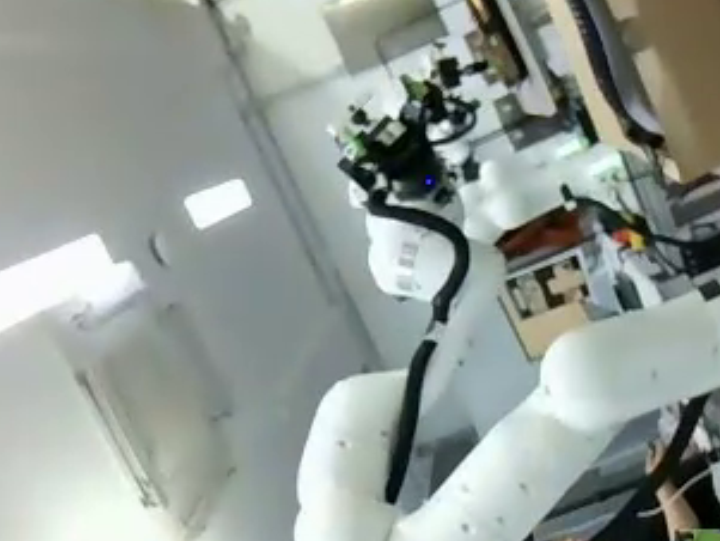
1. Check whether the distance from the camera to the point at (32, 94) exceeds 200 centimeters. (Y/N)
Y.
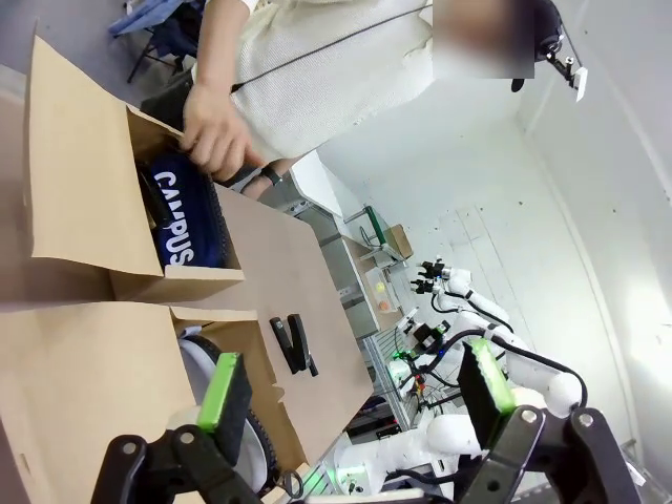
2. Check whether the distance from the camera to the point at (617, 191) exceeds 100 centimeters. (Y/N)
Y.
